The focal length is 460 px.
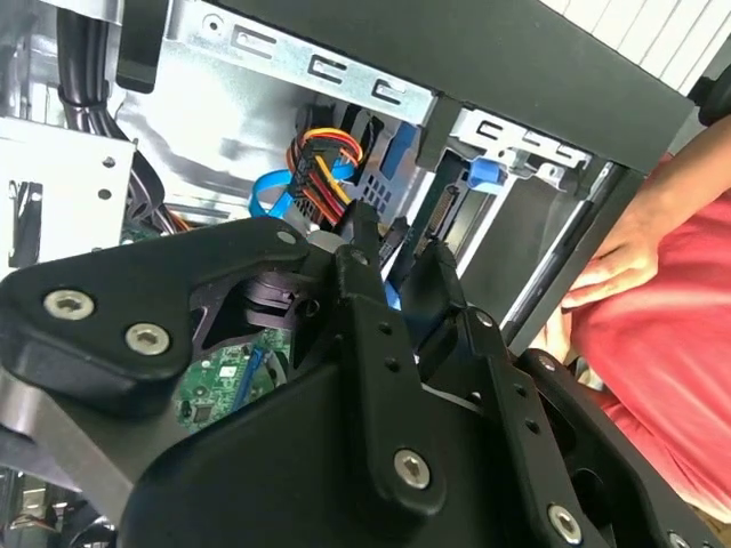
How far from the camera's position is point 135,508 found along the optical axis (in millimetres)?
51

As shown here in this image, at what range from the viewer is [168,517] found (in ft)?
0.165

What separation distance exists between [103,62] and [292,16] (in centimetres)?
6.0

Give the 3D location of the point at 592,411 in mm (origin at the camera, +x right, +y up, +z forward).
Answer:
(53, -32, 104)

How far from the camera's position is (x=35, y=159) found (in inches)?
4.69

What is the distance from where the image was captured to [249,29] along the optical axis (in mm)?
116

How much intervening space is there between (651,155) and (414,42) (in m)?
0.142

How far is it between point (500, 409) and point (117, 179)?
12.0 cm

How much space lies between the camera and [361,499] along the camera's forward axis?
0.060 metres

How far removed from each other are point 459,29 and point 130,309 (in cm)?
12.5

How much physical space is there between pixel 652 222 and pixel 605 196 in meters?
0.345

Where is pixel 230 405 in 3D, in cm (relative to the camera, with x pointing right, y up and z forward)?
(-12.5, -12.6, 42.5)

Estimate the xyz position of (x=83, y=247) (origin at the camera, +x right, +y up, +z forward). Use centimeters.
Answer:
(-8.5, 0.8, 13.7)

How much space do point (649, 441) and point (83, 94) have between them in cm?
79.5

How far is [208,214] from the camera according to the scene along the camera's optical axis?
32.6 centimetres

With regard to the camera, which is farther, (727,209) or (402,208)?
(727,209)

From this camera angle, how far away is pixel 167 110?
27.4cm

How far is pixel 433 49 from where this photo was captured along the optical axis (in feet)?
0.455

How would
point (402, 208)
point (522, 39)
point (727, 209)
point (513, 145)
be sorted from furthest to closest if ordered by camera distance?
point (727, 209) → point (402, 208) → point (513, 145) → point (522, 39)

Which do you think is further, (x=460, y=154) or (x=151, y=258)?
(x=460, y=154)

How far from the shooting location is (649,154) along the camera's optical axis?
20.9 centimetres

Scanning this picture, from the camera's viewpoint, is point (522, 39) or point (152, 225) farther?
point (152, 225)

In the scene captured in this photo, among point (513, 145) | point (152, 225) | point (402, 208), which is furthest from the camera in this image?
point (152, 225)
